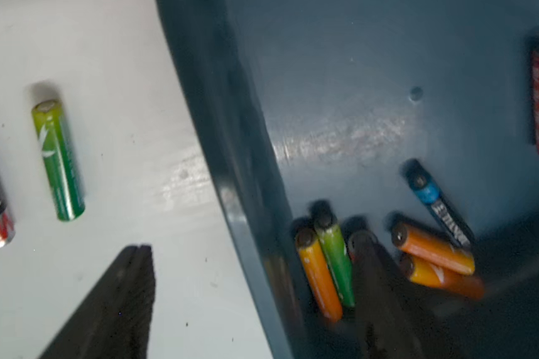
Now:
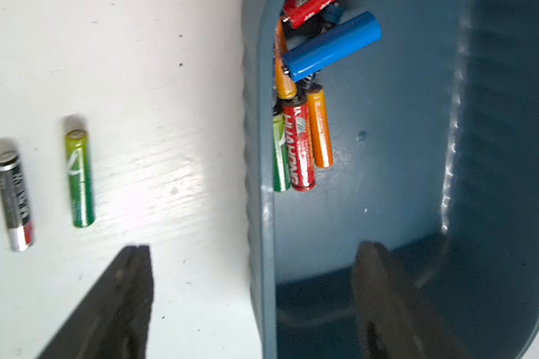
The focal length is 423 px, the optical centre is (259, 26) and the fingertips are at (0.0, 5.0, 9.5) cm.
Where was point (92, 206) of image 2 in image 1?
[79, 194]
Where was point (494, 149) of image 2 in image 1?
out of view
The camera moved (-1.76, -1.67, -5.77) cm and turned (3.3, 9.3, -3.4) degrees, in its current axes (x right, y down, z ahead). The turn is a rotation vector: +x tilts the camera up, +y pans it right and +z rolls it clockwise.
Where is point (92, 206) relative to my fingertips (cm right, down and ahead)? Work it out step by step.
In image 1: (79, 194)
Lens distortion: small
With the camera's turn undone = (79, 194) rotated by (-3.3, -9.3, 3.4) degrees = (-27, 226)
Parallax in x = -27 − 92 = -119 px
Pixels from centre = -27 − 259 = -286 px
Depth = (focal length × move right − pixels from centre × move ahead) / parallax = (423 × (-1.76) − (-286) × (-5.77)) / (-119) = (-744.48 − 1650.22) / (-119) = -2394.7 / (-119) = 20.1 cm
Right of the camera ≈ -7.9 cm
Down from the camera ≈ 8.0 cm
From the fingertips = (right, down, depth) − fingertips = (-7.9, 8.0, 20.1) − (0.0, 5.0, 9.5) = (-7.9, 3.0, 10.6) cm
If I closed now, would that point be between the fingertips? no
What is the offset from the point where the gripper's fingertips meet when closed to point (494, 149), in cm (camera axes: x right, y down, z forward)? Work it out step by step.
In image 1: out of view, so can't triangulate
Depth by eye ≈ 24.1 cm
Right of the camera ≈ 13.5 cm
Down from the camera ≈ 6.6 cm
From the fingertips = (right, down, depth) − fingertips = (13.5, 6.6, 24.1) − (0.0, 5.0, 9.5) = (13.5, 1.6, 14.6) cm
If I closed now, would that point be between the fingertips? no
